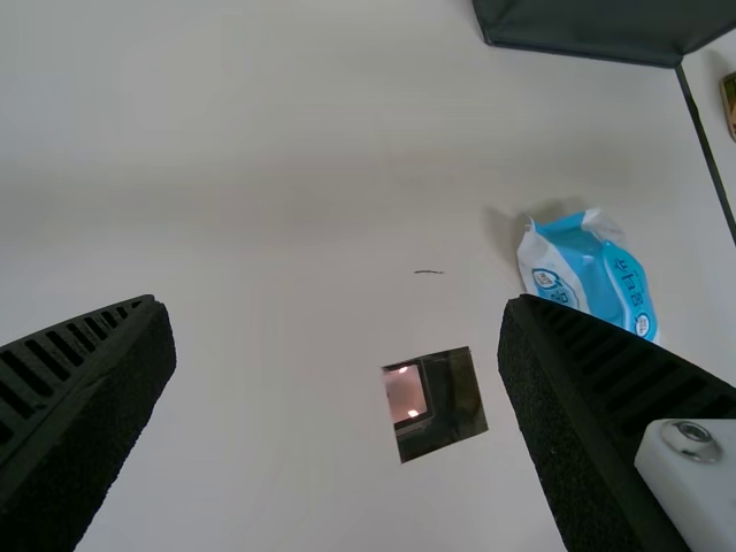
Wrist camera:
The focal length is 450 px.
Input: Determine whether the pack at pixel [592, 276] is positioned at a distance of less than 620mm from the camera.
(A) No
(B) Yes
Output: B
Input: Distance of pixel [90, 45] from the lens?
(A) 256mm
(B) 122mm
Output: A
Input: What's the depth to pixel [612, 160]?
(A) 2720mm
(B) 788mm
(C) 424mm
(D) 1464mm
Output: C
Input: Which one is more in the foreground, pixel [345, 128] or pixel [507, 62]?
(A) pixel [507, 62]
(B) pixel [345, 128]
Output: B
